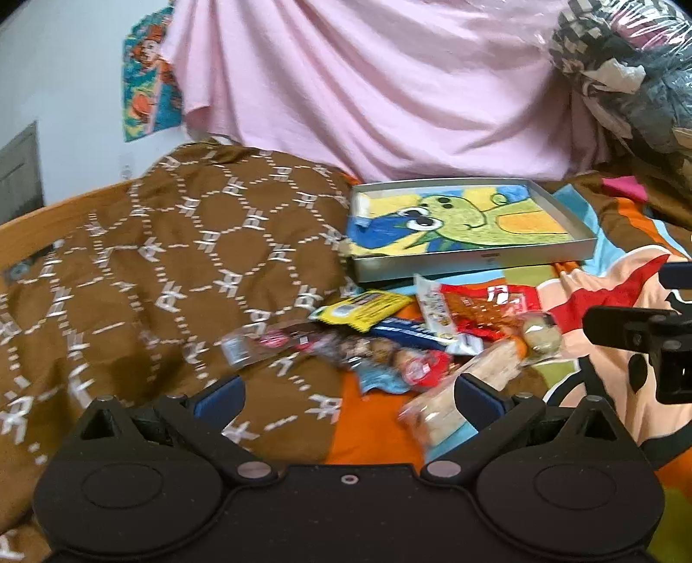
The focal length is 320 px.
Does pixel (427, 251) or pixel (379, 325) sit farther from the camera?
pixel (427, 251)
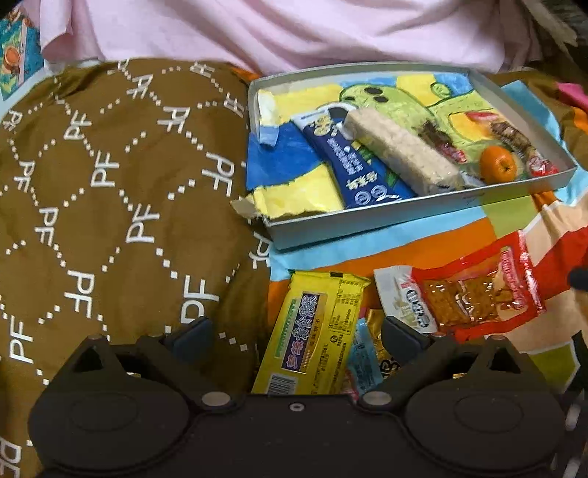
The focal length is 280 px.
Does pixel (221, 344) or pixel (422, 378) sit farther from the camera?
pixel (221, 344)
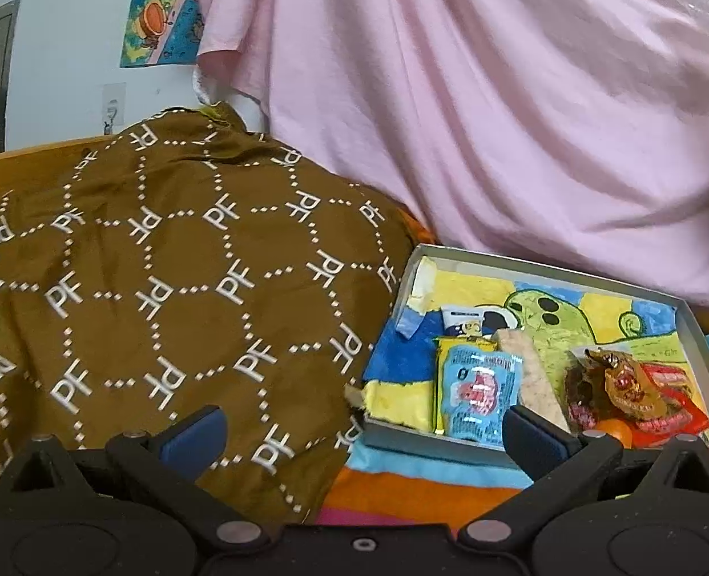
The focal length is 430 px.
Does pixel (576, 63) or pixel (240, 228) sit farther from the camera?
pixel (576, 63)
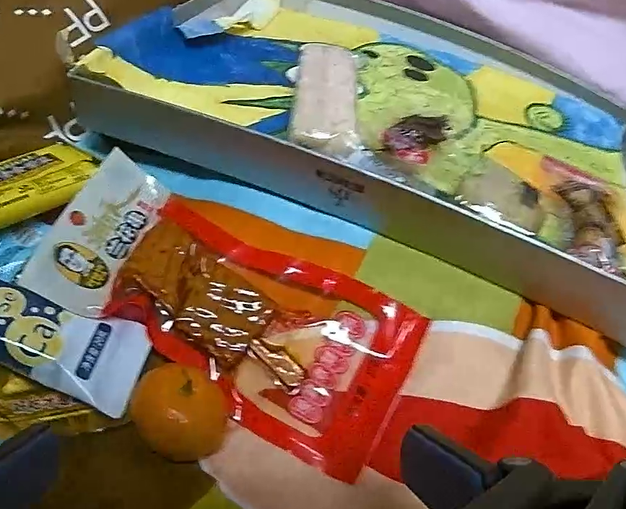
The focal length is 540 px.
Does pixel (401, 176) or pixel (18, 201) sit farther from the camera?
pixel (401, 176)
